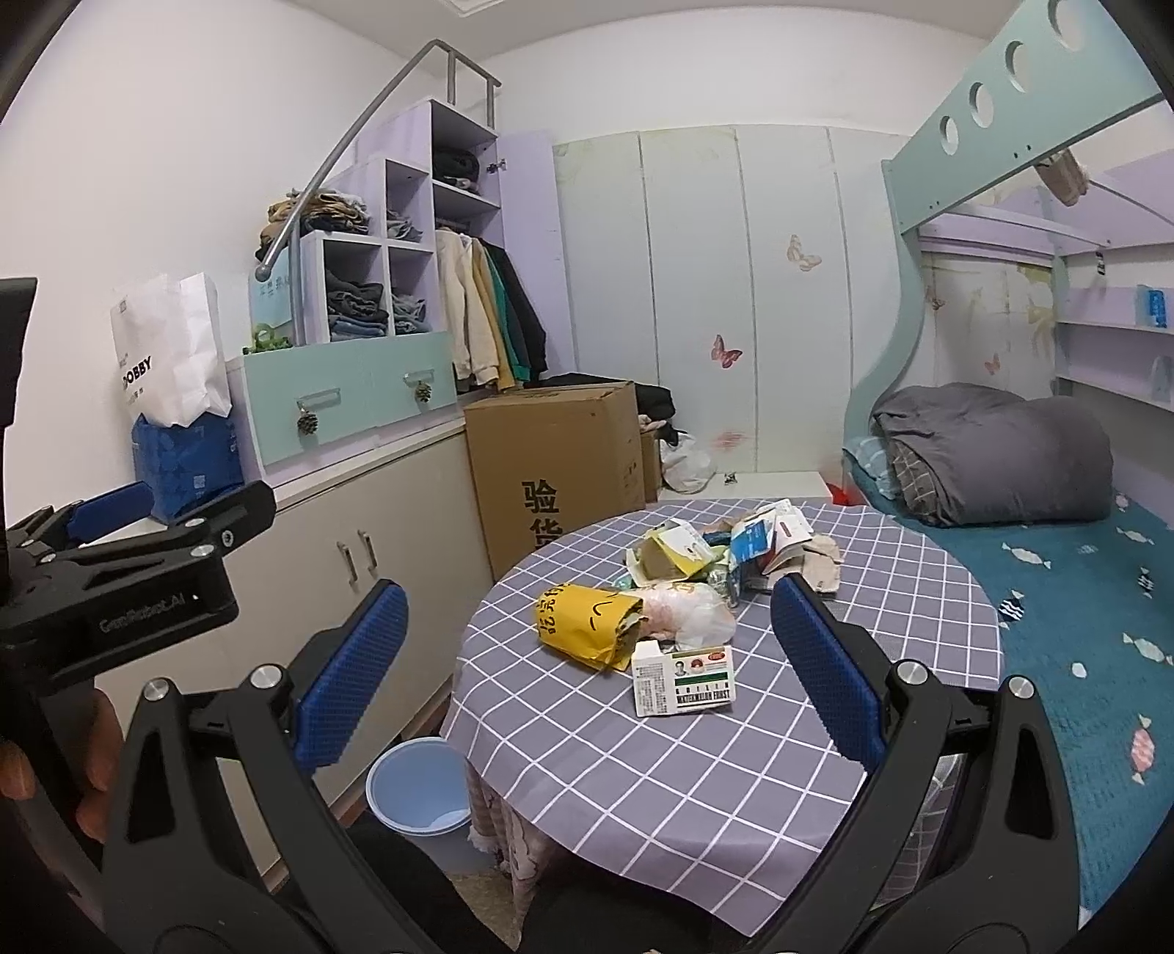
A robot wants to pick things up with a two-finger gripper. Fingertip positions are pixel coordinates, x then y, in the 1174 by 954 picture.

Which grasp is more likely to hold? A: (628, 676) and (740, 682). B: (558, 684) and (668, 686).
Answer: A

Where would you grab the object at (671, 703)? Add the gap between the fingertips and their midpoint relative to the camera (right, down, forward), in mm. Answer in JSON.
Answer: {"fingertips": [[627, 680], [743, 688]], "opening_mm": 90, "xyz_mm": [71, 176, 304]}

